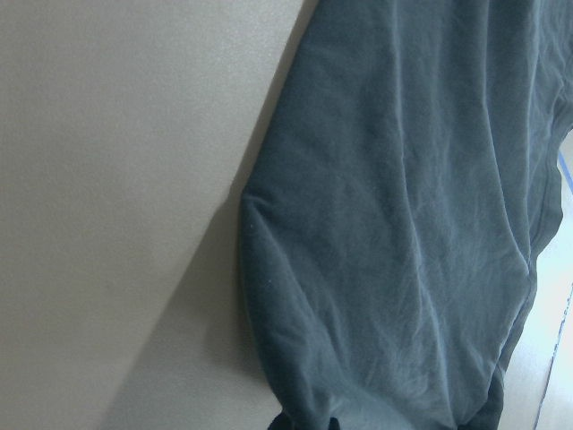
**the depth at point (302, 353) (centimetres)? Round it. Just the number.**
17

**the depth at point (509, 48) (centimetres)? Round it. Just the number.**
31

**the depth at point (498, 265) (centimetres)? Round it. Just the number.**
35

**the depth at point (568, 41) (centimetres)? Round it. Just the number.**
41

